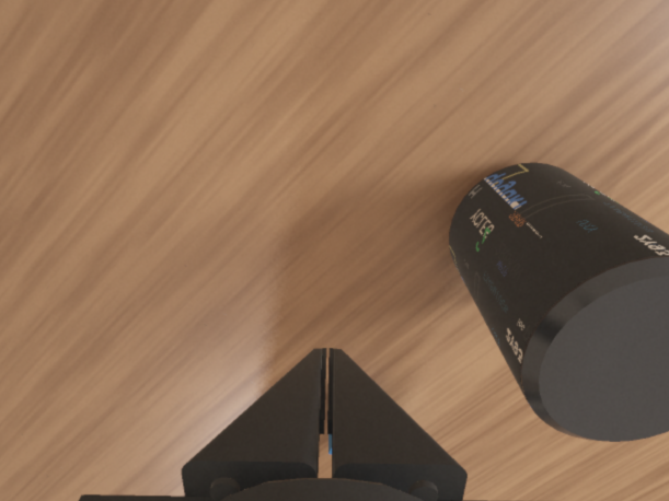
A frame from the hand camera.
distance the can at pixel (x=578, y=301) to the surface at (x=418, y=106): 4.7 inches
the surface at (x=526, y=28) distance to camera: 8.1 inches
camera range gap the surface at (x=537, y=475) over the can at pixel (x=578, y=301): 7.5 inches
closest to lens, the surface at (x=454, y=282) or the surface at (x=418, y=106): the surface at (x=418, y=106)
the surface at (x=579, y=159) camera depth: 9.1 inches
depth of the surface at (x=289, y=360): 11.2 inches
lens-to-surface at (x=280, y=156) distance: 9.0 inches
